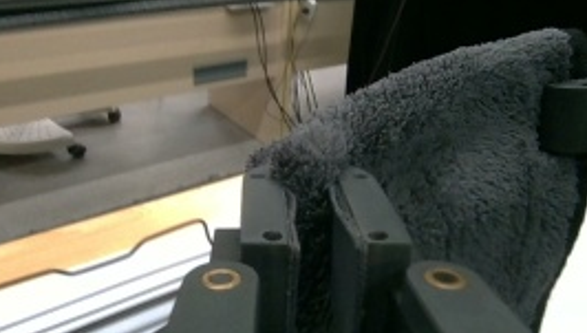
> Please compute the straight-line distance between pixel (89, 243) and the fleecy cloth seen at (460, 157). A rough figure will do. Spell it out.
Forty-three centimetres
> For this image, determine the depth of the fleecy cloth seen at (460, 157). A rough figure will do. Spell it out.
Sixteen centimetres
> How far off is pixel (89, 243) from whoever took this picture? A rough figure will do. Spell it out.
Forty-nine centimetres
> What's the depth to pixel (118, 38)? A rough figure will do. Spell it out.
One hundred forty centimetres
